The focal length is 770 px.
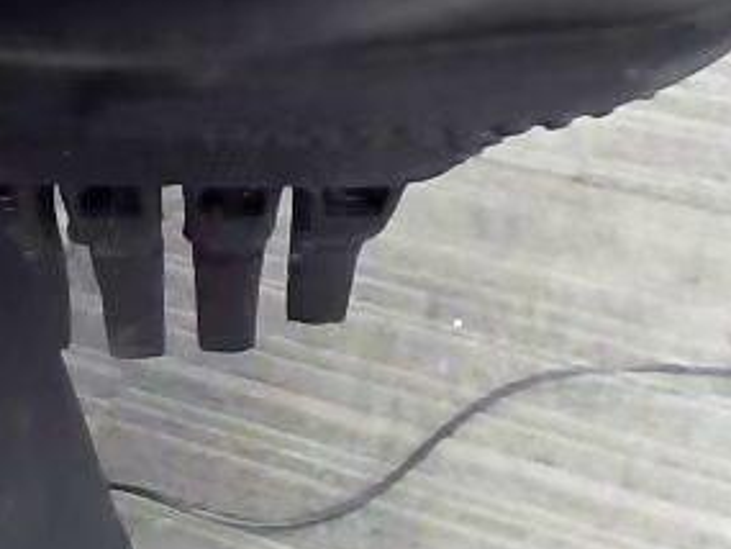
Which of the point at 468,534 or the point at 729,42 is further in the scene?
the point at 468,534

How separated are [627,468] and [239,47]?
59.9cm

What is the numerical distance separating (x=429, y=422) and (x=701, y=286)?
0.226 m

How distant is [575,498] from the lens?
1.959 feet

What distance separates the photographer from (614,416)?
2.008 feet

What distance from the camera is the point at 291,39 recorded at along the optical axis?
6.1 centimetres

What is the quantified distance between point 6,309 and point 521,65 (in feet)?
0.167

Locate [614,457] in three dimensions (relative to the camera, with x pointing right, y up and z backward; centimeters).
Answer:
(17.1, -13.0, -60.7)

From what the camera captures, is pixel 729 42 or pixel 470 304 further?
pixel 470 304

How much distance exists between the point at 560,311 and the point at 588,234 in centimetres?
6.5

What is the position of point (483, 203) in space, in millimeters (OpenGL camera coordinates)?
(88, 55, -638)

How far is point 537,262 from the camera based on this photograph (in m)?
0.631

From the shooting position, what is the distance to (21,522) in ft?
0.185

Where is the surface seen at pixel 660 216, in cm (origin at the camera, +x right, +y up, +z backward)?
(21.6, 4.4, -64.9)

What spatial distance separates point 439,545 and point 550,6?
0.555 meters

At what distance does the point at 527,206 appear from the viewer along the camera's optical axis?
25.23 inches

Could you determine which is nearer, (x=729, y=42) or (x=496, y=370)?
(x=729, y=42)

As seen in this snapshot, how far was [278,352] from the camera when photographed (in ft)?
1.965

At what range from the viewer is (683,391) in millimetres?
623

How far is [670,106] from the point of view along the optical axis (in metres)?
0.661
